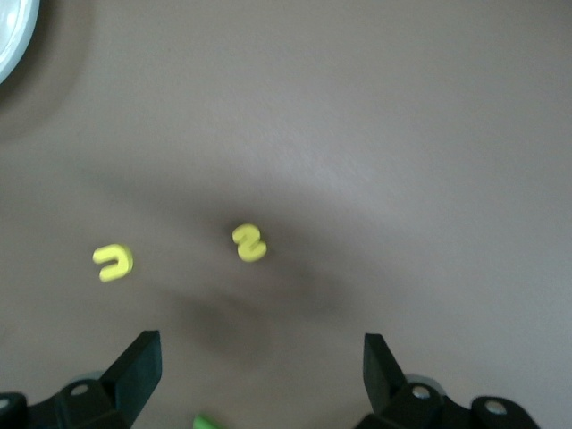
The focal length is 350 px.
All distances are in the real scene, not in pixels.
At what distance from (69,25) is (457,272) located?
0.33 meters

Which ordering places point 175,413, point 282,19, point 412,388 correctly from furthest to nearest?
point 175,413 > point 282,19 > point 412,388

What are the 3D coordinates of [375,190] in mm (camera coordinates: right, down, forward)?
(64, -18, 253)

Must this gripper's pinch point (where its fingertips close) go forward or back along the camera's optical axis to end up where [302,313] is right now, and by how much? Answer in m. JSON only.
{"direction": "forward", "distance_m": 0.099}

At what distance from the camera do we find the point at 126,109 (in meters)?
0.25

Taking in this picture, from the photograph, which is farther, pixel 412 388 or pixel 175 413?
pixel 175 413

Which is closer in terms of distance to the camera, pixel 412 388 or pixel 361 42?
pixel 412 388

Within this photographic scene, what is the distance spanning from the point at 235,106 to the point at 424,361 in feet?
0.79

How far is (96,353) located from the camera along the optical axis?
267mm

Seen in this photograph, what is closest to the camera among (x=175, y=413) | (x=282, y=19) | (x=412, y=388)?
(x=412, y=388)

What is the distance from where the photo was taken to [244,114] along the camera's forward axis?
24.9cm

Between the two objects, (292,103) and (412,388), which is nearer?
(412,388)

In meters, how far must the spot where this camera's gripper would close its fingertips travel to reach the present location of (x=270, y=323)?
0.10

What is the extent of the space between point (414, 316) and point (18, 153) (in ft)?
1.05

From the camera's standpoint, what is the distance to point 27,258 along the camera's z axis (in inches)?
10.21

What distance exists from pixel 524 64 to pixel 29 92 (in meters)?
0.36

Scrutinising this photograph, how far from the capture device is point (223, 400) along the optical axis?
270mm

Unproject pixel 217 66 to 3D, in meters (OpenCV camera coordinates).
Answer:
(-0.050, -0.107, 0.246)

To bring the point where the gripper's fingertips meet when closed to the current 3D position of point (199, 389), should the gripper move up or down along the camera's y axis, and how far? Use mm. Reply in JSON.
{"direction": "down", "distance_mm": 76}

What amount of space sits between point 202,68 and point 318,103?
8.7 cm

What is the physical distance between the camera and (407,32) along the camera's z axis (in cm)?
24.3

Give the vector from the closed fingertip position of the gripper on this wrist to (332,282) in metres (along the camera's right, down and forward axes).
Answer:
(0.044, -0.009, 0.096)

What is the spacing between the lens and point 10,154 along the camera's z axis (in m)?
0.25

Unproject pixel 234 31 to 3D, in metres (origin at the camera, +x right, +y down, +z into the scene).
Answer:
(-0.038, -0.130, 0.243)

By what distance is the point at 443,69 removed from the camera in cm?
24.5

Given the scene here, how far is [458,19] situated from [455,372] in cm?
26.2

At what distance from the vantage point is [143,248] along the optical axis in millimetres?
259
